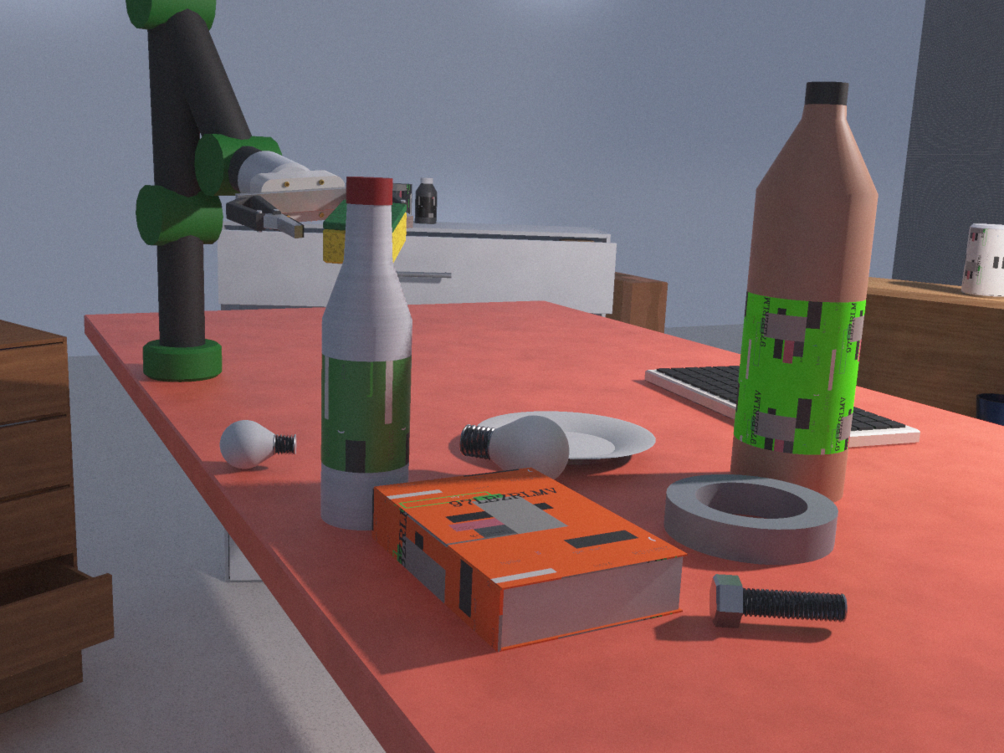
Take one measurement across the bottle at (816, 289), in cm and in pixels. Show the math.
Physical span ≈ 8.5 cm
Endpoints: (748, 281), (866, 295)
Span in pixels = √((866 - 748)² + (295 - 281)²) = 119 px
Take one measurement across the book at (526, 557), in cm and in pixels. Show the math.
Physical span ≈ 15.1 cm
Endpoints: (410, 572), (664, 541)
Span in pixels = √((664 - 410)² + (572 - 541)²) = 256 px
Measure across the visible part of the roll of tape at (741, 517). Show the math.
Physical span ≈ 11.1 cm
Endpoints: (665, 509), (836, 529)
Span in pixels = √((836 - 665)² + (529 - 509)²) = 172 px
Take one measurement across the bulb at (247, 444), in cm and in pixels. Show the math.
Physical span ≈ 5.7 cm
Endpoints: (220, 444), (295, 444)
Span in pixels = 295 - 220 = 75 px
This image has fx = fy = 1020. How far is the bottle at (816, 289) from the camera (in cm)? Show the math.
Distance = focal length × physical span / span in pixels = 1020 × 8.5 / 119 = 72.9 cm
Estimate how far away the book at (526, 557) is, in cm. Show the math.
Distance = focal length × physical span / span in pixels = 1020 × 15.1 / 256 = 60.2 cm
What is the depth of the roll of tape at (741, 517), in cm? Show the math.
Distance = focal length × physical span / span in pixels = 1020 × 11.1 / 172 = 65.8 cm
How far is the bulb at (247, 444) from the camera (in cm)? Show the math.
Distance = focal length × physical span / span in pixels = 1020 × 5.7 / 75 = 77.5 cm
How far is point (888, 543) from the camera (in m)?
0.698
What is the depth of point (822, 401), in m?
0.753
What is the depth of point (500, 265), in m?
2.188
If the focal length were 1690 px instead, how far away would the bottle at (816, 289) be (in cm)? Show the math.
Distance = focal length × physical span / span in pixels = 1690 × 8.5 / 119 = 120.7 cm
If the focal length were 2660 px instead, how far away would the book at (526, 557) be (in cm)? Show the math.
Distance = focal length × physical span / span in pixels = 2660 × 15.1 / 256 = 156.9 cm
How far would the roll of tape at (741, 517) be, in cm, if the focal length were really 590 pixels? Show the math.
Distance = focal length × physical span / span in pixels = 590 × 11.1 / 172 = 38.1 cm
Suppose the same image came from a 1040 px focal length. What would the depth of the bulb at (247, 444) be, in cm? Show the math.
Distance = focal length × physical span / span in pixels = 1040 × 5.7 / 75 = 79.0 cm
